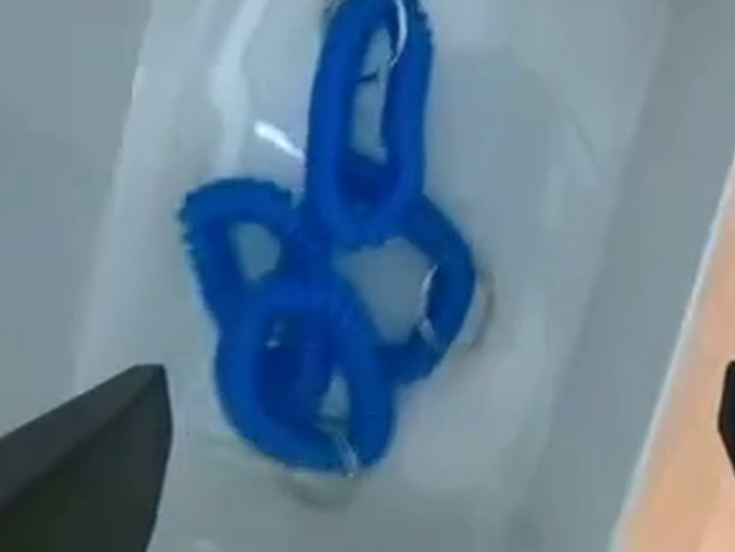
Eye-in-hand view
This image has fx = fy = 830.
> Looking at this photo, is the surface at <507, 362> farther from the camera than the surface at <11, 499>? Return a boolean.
True
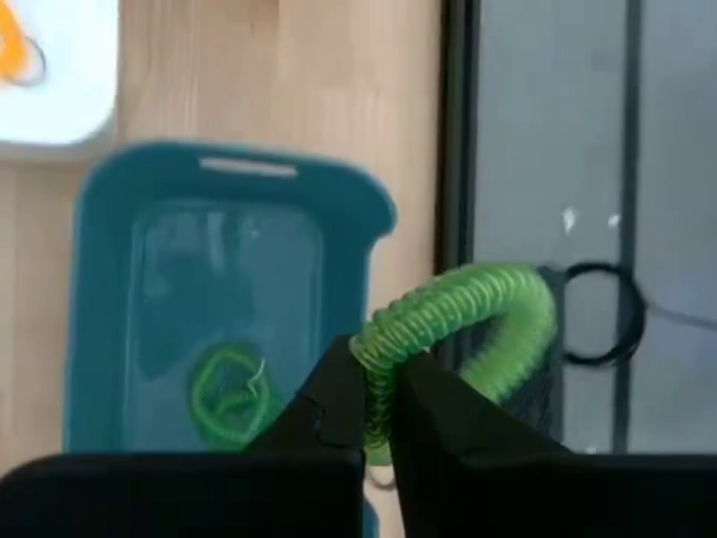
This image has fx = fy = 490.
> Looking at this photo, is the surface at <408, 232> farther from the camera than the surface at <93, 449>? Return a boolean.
True
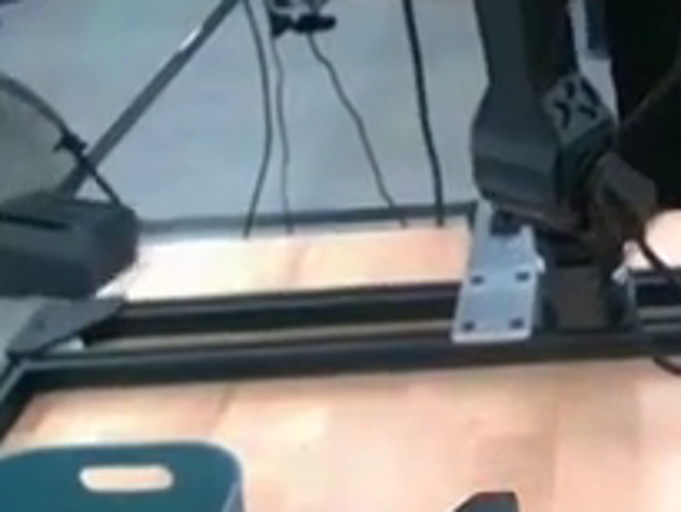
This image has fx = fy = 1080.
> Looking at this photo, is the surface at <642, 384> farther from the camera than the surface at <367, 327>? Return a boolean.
False
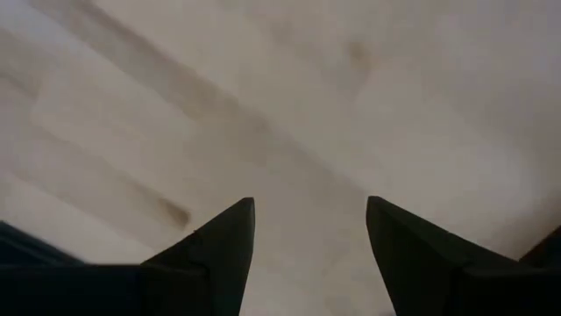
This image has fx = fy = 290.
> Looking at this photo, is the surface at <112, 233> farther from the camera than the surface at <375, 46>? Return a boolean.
True
